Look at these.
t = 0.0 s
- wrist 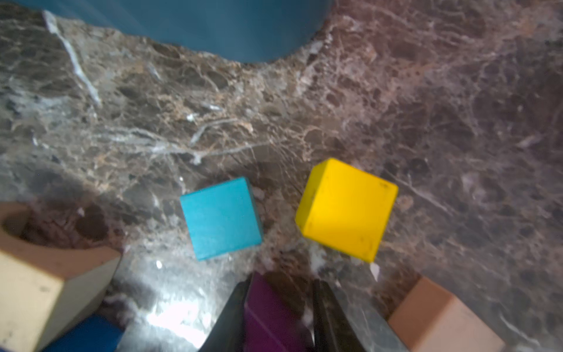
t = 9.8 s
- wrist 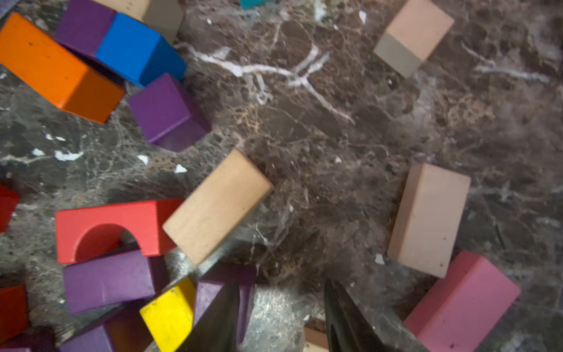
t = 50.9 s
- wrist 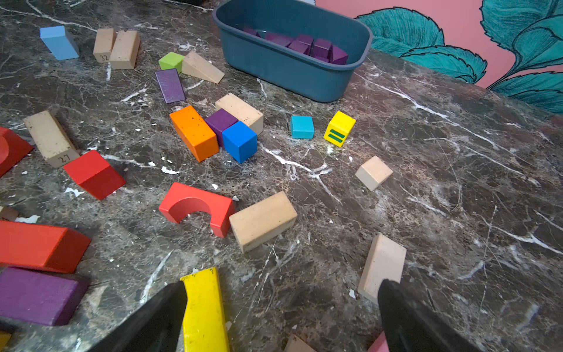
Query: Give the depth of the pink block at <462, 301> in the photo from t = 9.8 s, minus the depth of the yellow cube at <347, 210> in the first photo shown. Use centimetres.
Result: 4.2 cm
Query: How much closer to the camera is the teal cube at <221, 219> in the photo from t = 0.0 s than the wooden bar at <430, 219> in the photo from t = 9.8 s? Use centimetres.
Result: 3.2 cm
